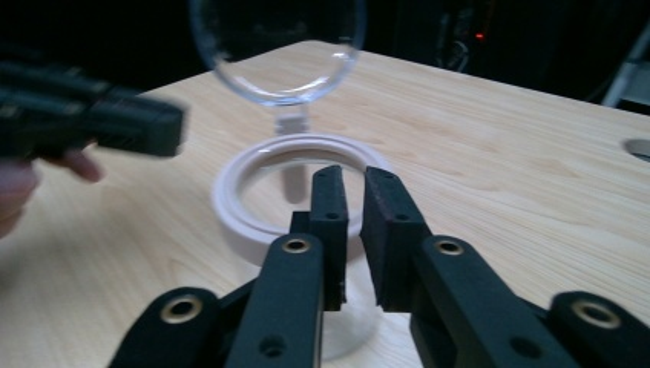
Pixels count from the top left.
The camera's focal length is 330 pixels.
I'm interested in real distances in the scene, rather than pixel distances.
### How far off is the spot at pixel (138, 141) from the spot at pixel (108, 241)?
I'd say 0.118 metres.

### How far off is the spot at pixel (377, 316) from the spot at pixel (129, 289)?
I'd say 0.158 metres.

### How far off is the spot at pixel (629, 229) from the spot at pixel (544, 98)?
I'd say 0.228 metres.

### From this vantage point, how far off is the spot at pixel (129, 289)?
That's 0.214 metres.

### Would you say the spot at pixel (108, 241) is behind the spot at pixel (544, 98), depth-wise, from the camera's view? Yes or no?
no

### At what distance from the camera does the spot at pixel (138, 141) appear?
Roughly 0.174 metres.

